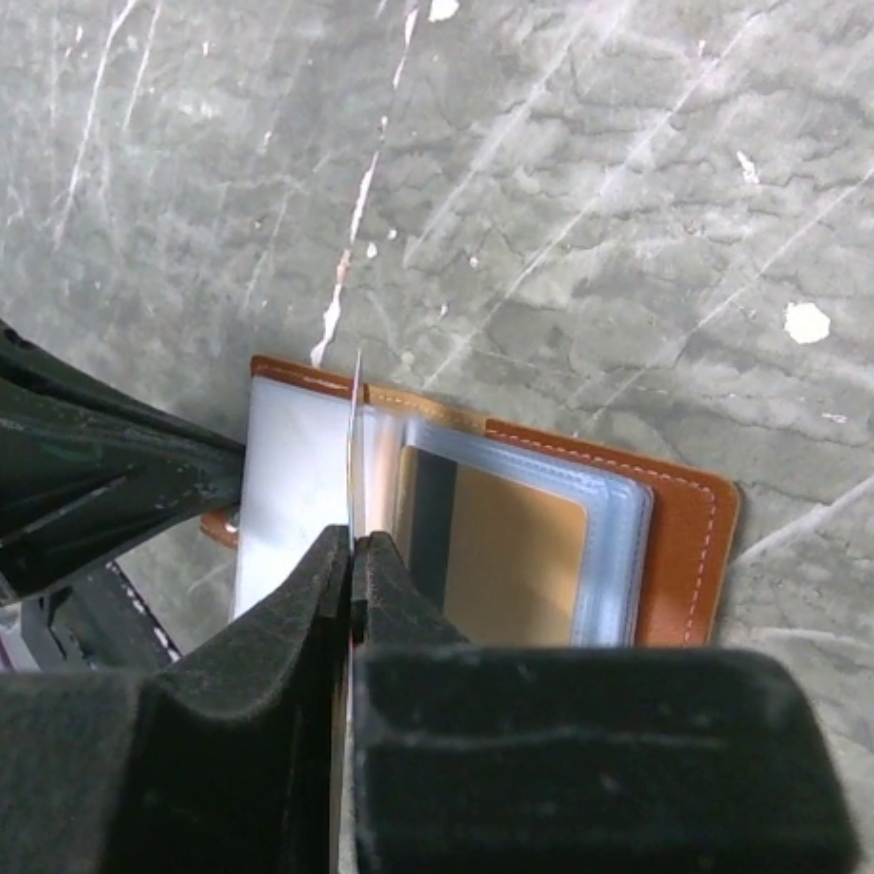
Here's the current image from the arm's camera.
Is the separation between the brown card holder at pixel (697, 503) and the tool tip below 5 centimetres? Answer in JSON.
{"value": false}
